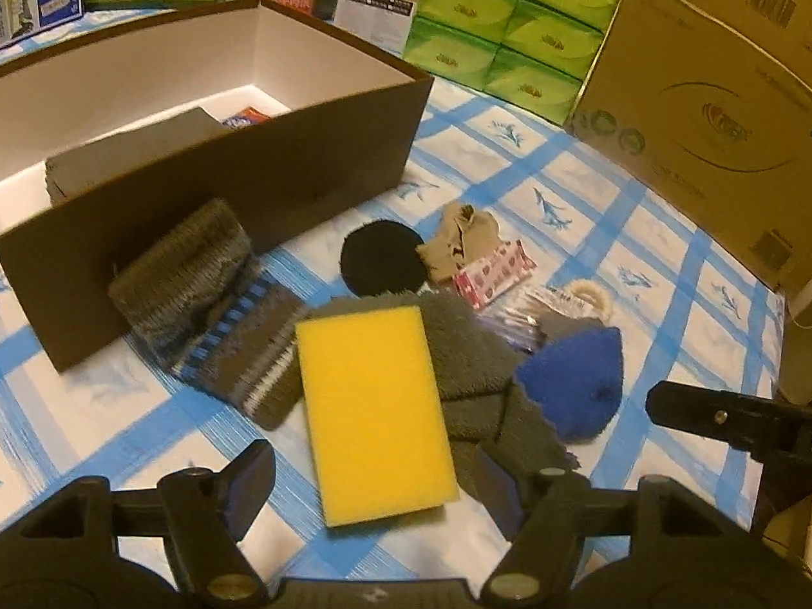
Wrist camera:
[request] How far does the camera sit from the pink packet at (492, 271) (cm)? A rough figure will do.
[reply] 38 cm
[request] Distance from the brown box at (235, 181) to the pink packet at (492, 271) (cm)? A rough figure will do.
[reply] 21 cm
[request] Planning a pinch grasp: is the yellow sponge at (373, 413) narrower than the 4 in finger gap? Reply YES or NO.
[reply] YES
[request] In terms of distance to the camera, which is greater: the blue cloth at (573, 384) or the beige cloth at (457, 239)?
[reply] The beige cloth
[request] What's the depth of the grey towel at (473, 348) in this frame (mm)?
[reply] 288 mm
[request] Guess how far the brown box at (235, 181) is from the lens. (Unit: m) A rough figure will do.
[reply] 0.28 m
